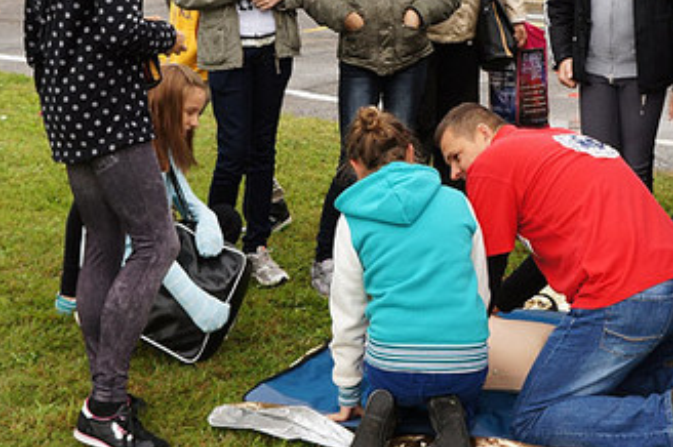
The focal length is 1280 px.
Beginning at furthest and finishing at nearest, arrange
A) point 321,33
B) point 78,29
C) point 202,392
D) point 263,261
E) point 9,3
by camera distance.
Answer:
point 9,3 → point 321,33 → point 263,261 → point 202,392 → point 78,29

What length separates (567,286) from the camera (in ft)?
13.9

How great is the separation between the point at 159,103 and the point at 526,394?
73.3 inches

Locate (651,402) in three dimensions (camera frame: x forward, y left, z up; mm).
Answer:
(4014, -989, -566)

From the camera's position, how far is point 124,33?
406 cm

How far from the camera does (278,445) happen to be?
4.31 meters

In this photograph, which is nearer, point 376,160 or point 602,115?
point 376,160

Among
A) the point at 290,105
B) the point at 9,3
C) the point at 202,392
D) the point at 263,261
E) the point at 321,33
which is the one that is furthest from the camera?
the point at 9,3

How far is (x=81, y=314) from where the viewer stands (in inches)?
178

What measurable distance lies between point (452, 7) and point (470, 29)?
314 mm

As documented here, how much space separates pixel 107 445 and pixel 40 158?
4.86 m

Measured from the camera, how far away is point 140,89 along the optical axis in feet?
13.9

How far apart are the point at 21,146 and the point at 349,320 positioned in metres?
5.58

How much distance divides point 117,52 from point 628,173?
1711 millimetres

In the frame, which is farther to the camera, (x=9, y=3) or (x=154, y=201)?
(x=9, y=3)

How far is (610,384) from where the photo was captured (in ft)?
13.7

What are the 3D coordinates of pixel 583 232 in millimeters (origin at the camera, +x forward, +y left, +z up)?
(4149, -805, -33)

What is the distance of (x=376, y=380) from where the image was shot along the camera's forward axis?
4.21 m

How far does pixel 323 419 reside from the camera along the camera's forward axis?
4.32 metres

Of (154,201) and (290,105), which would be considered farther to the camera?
(290,105)

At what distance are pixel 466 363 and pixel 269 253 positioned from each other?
226cm

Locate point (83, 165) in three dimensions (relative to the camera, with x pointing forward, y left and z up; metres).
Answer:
(4.26, 0.81, 0.19)

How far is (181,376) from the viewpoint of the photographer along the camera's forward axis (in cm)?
501
